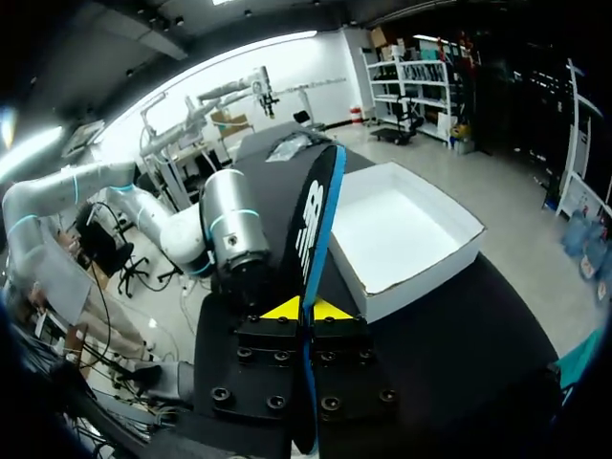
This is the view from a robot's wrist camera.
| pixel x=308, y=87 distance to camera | 311.6 cm |
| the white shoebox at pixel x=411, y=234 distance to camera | 46.2 cm |
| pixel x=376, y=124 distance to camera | 417.0 cm |
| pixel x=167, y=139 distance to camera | 123.5 cm |
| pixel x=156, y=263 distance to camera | 212.6 cm |
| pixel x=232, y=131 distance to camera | 356.6 cm |
